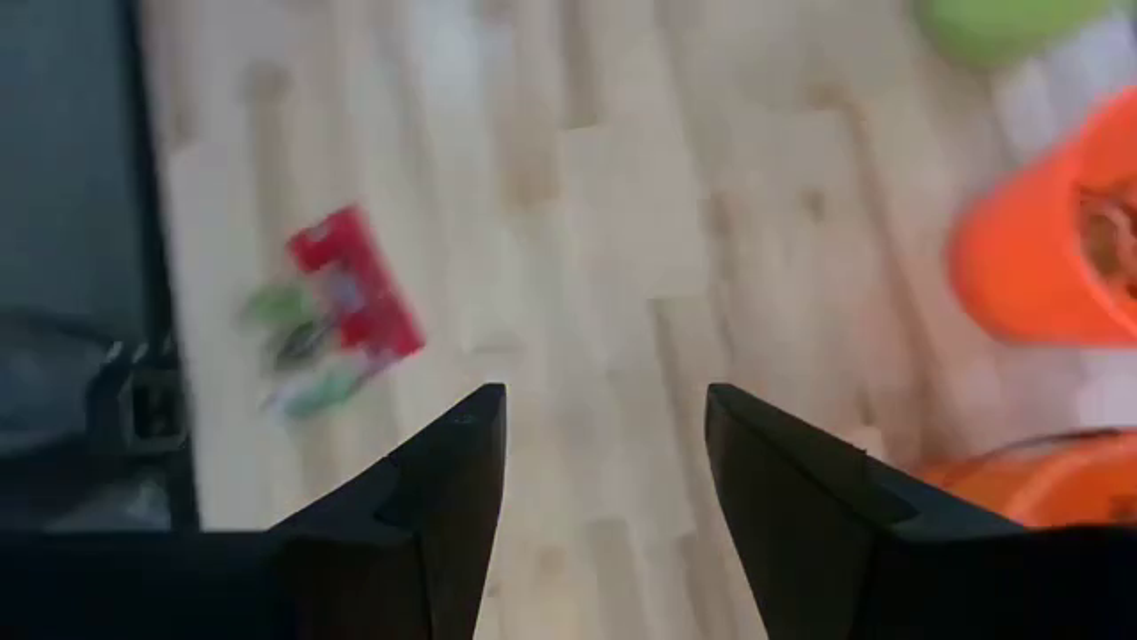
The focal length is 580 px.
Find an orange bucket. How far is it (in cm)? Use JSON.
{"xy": [1040, 294], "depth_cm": 31.1}
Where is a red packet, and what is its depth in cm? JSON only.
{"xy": [333, 249], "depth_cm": 39.7}
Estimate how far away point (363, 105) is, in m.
0.411
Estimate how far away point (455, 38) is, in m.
0.416
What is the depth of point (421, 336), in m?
0.391
